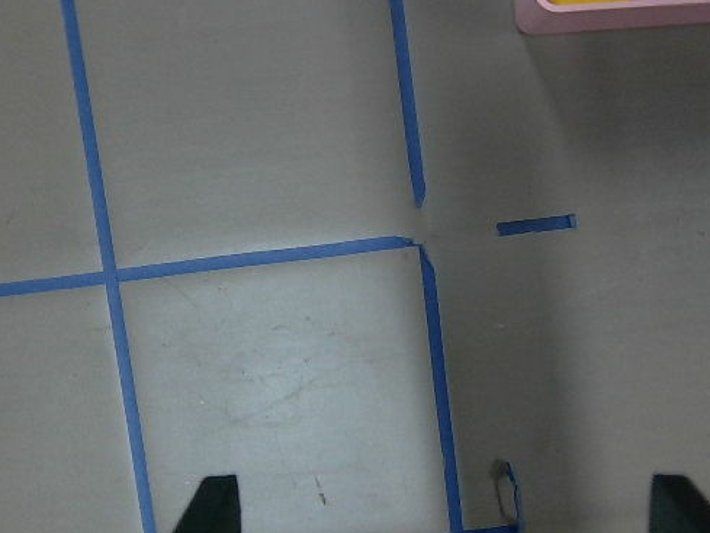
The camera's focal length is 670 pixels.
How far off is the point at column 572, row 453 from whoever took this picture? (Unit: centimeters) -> Approximately 52.3 centimeters.
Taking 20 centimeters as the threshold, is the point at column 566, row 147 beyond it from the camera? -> Yes.
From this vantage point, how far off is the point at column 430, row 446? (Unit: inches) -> Its depth is about 20.8 inches.
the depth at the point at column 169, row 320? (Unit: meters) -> It's 0.526 meters away.
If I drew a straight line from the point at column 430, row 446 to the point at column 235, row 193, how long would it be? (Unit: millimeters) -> Close to 246 millimeters.
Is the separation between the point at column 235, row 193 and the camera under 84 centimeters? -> Yes.
